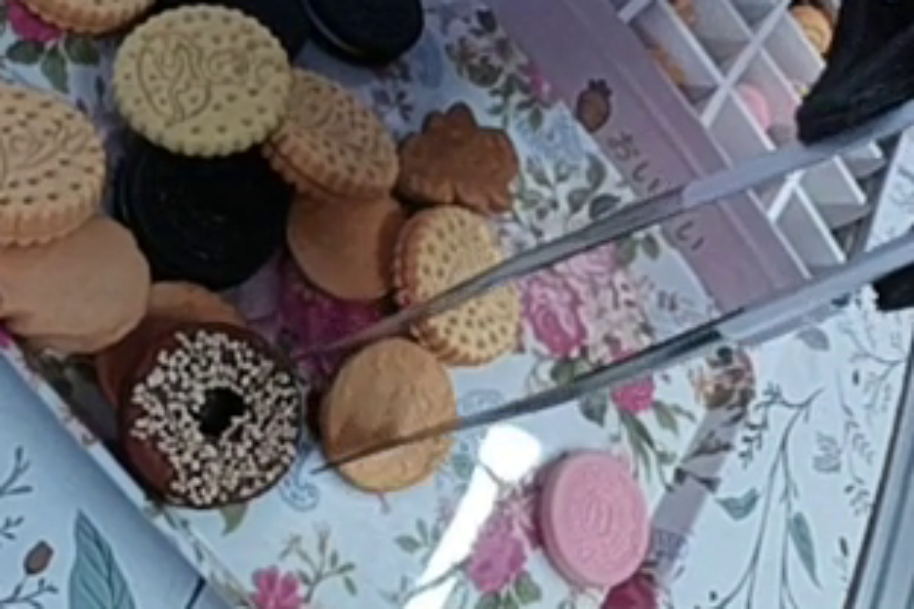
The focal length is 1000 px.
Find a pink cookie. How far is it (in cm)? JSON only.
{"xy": [593, 516], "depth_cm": 30.3}
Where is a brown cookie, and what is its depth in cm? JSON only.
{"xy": [458, 165], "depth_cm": 32.3}
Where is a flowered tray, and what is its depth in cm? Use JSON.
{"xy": [417, 604], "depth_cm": 26.5}
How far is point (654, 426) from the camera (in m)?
0.340
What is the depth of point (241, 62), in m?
0.261
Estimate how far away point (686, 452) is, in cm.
34.5
